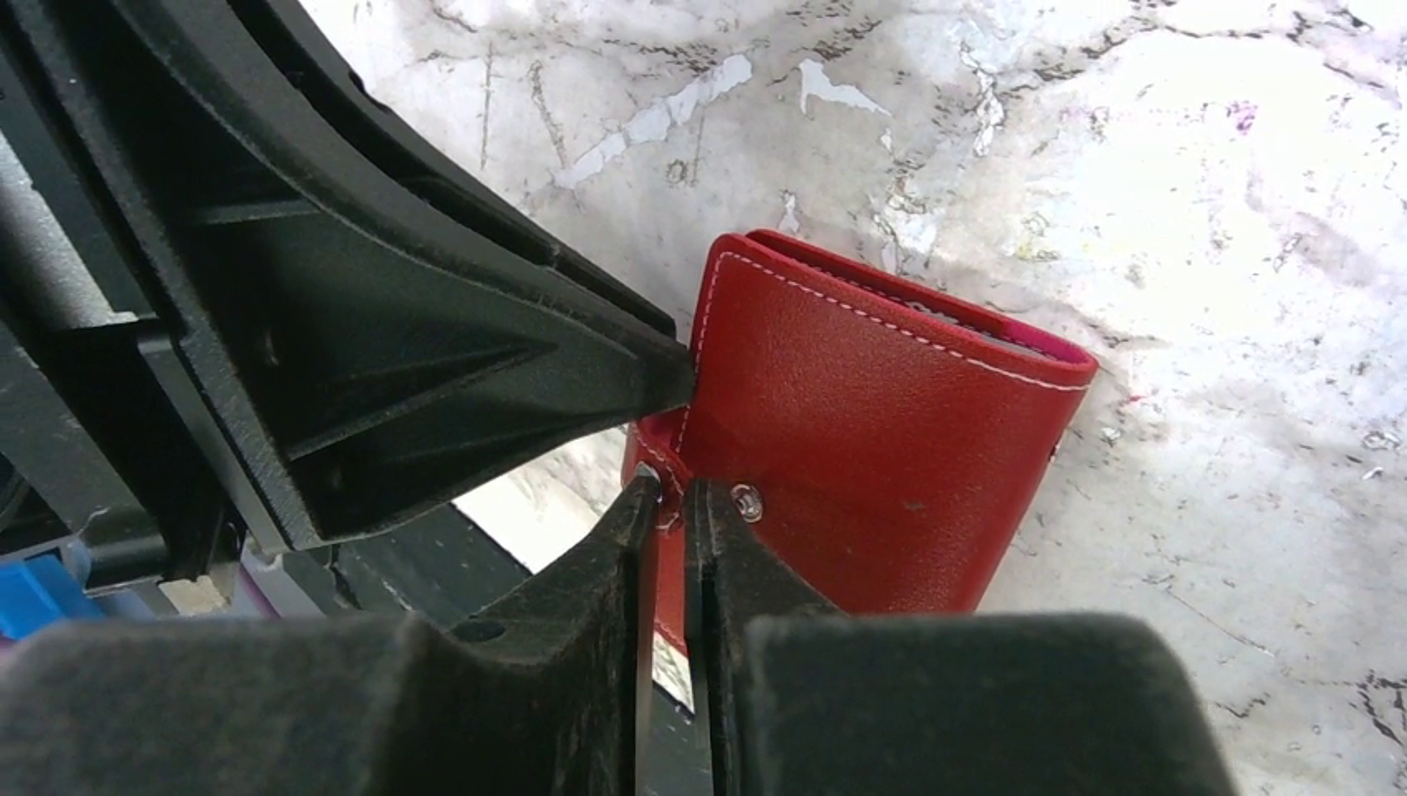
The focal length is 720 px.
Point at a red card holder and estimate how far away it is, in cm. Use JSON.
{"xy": [886, 398], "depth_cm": 13.0}
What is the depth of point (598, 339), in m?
0.14
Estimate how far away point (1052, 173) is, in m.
0.12
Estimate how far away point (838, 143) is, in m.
0.14
